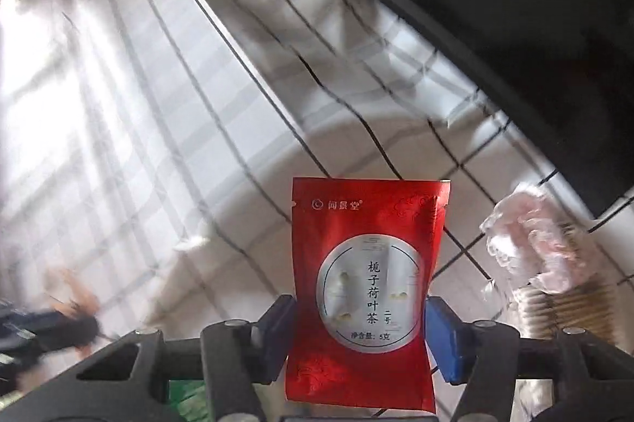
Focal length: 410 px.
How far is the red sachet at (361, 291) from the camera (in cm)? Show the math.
True size ~ 4.2 cm
Opposite edges: (295, 287), (425, 295)
Apparent size = sqrt((425 - 295)**2 + (295 - 287)**2) = 130 px
Depth = focal length * true size / apparent size = 410 * 4.2 / 130 = 13.2 cm
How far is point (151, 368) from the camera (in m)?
0.069
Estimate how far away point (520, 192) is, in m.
0.285
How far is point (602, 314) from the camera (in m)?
0.262
